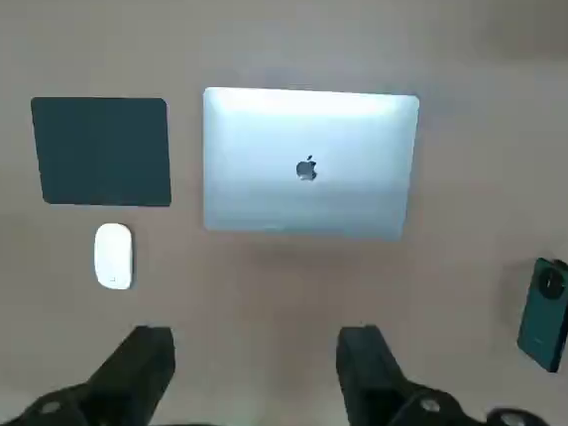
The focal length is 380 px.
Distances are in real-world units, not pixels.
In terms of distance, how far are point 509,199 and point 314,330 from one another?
365mm

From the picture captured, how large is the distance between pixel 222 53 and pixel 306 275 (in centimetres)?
35.8

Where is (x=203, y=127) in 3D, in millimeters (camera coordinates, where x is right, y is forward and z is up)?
(-118, 564, 126)

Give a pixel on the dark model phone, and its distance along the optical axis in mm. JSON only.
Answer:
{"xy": [548, 314], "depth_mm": 564}

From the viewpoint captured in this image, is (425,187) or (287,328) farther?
(287,328)

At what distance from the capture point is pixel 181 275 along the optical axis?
0.625m

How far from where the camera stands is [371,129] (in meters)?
0.546

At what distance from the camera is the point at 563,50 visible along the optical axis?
521 mm

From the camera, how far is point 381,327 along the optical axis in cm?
63.0

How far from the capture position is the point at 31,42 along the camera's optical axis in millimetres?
550

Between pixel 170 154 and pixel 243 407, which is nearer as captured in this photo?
pixel 170 154

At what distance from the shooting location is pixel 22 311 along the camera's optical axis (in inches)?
25.83

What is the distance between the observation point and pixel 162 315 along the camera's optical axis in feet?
2.115

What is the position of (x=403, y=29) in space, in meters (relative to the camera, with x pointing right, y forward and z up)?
(0.165, 0.524, 0.253)

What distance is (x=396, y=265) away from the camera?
60.4cm

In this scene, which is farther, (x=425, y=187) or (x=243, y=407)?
(x=243, y=407)

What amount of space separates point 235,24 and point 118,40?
170 mm

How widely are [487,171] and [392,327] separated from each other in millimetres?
286
